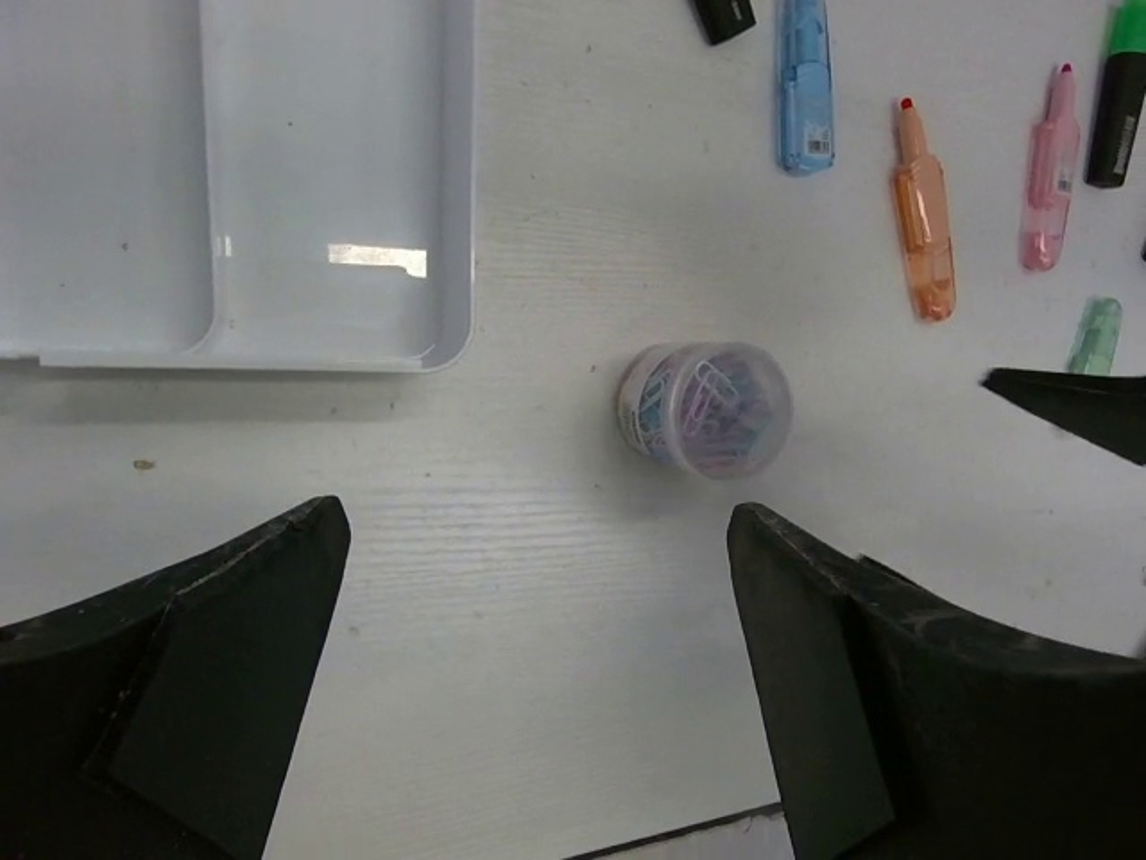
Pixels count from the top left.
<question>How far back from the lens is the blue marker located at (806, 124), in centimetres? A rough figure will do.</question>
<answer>around 33 centimetres</answer>
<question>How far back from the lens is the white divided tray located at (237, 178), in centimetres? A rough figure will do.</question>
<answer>around 26 centimetres</answer>
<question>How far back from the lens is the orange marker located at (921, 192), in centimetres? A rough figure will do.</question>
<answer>around 36 centimetres</answer>
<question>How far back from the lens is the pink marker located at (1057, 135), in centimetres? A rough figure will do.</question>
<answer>around 40 centimetres</answer>
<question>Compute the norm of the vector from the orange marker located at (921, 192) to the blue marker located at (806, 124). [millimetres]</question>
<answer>around 81 millimetres</answer>
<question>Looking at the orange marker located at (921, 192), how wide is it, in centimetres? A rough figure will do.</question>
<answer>around 3 centimetres</answer>
